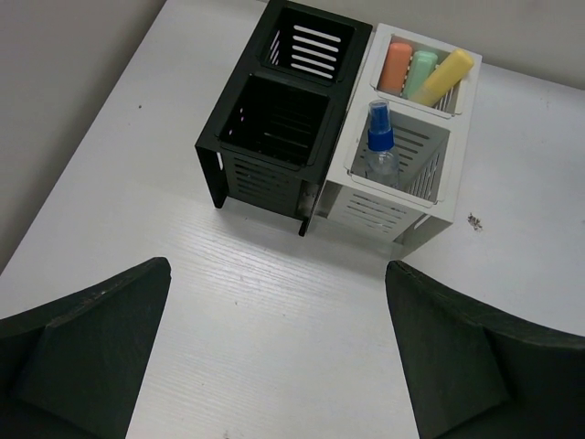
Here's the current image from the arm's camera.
What vertical direction in the picture is the yellow highlighter at (x=455, y=66) from the white organizer at (x=403, y=219), up or down?

up

In the wrist camera's frame, what's the left/right, up/down and forward/back translation from the yellow highlighter at (x=455, y=66) to the black organizer at (x=312, y=54)?

4.9 in left, 1.7 in up and 2.8 in forward

To bring the black organizer at (x=312, y=54) to the white organizer at (x=403, y=219), should the robot move it toward the left or the right side of the image?

right

